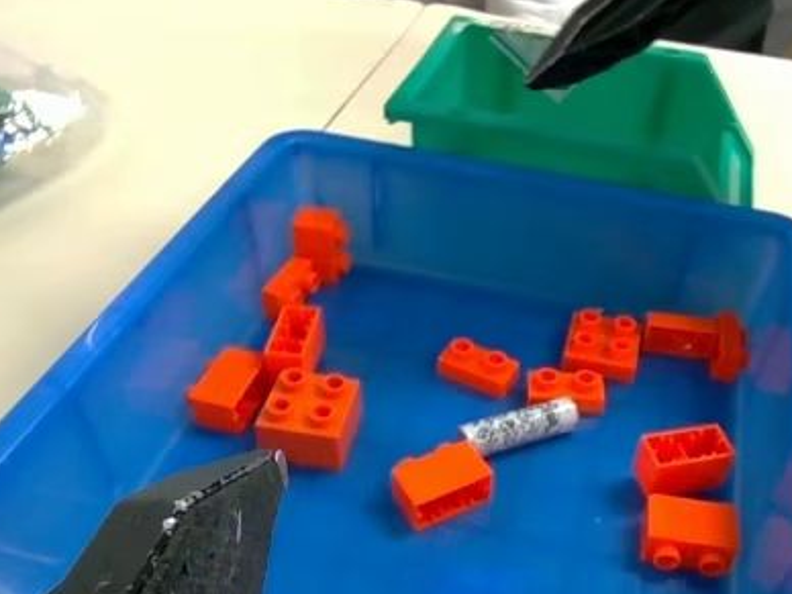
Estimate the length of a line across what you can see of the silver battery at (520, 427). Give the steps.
True size: about 4.3 cm
Edge pixels: (469, 442), (577, 411)
Size in pixels = sqrt((577 - 469)^2 + (442 - 411)^2) = 112 px
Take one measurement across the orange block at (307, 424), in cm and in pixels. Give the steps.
True size: about 3.5 cm
Edge pixels: (294, 464), (324, 373)
Size in pixels = sqrt((324 - 294)^2 + (464 - 373)^2) = 96 px
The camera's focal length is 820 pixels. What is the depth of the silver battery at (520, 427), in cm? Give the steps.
Distance from the camera = focal length * true size / size in pixels = 820 * 4.3 / 112 = 31.5 cm
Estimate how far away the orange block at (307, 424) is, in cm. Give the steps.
Distance from the camera = focal length * true size / size in pixels = 820 * 3.5 / 96 = 29.9 cm
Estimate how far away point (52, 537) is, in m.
0.241
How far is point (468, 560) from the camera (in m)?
0.270
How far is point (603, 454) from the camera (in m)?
0.308
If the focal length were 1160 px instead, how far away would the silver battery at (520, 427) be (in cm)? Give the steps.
Distance from the camera = focal length * true size / size in pixels = 1160 * 4.3 / 112 = 44.5 cm
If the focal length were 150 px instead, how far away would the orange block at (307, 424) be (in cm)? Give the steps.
Distance from the camera = focal length * true size / size in pixels = 150 * 3.5 / 96 = 5.5 cm
